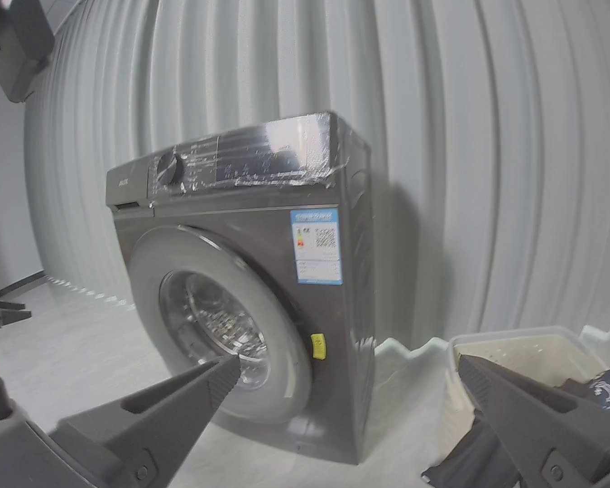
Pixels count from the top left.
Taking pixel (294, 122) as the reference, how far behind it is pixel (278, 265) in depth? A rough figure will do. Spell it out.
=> three inches
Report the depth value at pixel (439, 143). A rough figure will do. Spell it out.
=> twenty-seven inches
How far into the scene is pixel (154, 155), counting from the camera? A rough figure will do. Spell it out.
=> sixteen inches
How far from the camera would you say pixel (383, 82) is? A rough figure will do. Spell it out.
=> twenty-eight inches
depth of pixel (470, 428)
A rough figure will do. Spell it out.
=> eleven inches
